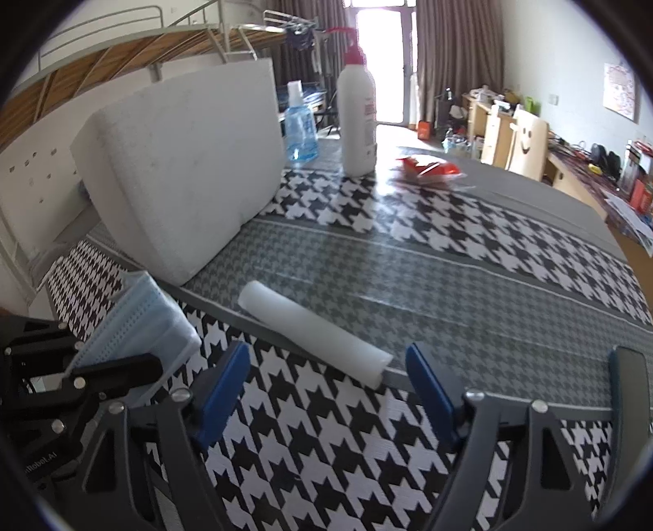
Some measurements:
The width of the white foam roll is 2.1 cm.
The camera is separated from the white foam roll by 14.3 cm.
